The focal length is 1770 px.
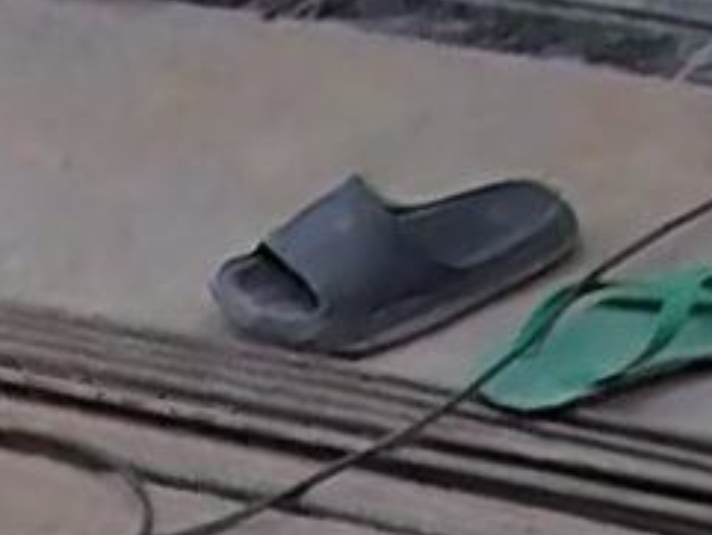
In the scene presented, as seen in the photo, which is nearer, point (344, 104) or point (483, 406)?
point (483, 406)

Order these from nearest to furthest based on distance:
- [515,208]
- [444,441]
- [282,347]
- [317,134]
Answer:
[444,441] < [282,347] < [515,208] < [317,134]

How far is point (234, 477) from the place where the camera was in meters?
1.052

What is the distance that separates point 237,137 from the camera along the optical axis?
4.893 feet

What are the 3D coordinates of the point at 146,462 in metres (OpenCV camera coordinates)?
(-0.125, 0.117, 1.070)

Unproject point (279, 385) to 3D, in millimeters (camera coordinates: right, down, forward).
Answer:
(-50, 77, 1151)

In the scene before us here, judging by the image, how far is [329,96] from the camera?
153.7 cm

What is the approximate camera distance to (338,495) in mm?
1046

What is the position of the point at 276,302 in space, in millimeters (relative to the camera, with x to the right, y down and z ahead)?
(-55, 24, 1227)

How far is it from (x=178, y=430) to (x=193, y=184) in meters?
0.393

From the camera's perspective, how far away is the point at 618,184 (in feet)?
4.583

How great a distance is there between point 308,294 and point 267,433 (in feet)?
0.501

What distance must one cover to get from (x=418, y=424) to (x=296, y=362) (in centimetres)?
12.0

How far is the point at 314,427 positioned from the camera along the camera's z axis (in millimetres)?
1094

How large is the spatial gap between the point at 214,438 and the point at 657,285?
1.138 ft

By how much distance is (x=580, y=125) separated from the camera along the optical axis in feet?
4.889

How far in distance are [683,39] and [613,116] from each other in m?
0.235

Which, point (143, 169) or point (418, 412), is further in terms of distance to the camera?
point (143, 169)

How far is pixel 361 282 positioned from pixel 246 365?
103 mm

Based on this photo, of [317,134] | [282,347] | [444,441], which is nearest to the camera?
[444,441]

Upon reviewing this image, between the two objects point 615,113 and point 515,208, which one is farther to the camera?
point 615,113

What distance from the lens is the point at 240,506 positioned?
103.1cm

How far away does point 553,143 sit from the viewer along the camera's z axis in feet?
4.828
